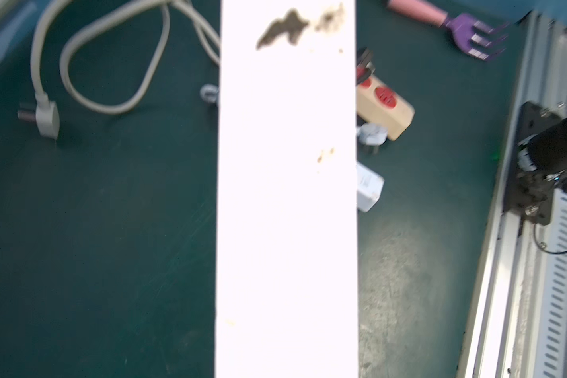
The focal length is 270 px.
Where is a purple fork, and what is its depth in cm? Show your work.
Position in the image: (405, 3)
Endpoints: (388, 7), (499, 43)
Size in pixels = sqrt((499 - 388)**2 + (43 - 7)**2) = 117 px
True size ~ 21.5 cm
Distance from the camera = focal length * true size / size in pixels = 270 * 21.5 / 117 = 49.6 cm
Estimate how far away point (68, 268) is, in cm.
30.5
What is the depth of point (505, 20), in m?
0.512
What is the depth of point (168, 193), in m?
0.341
